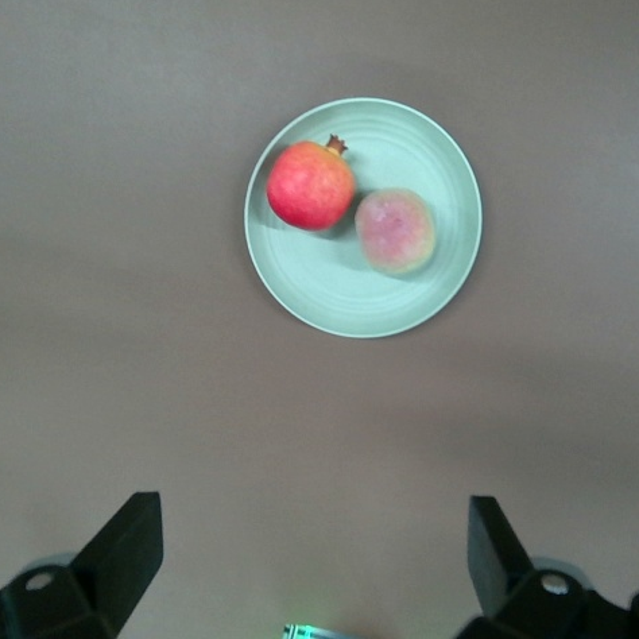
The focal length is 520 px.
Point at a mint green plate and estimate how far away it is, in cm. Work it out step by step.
Pixel: (318, 275)
Edges: (279, 301), (446, 134)
Size in the image = sqrt((446 - 279)^2 + (301 - 134)^2) = 236 px
Real size ≈ 22.6 cm
Depth = focal length * real size / size in the image = 520 * 22.6 / 236 = 49.8 cm
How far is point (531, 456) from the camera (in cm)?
56.7
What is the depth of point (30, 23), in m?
0.492
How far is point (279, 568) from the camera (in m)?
0.614
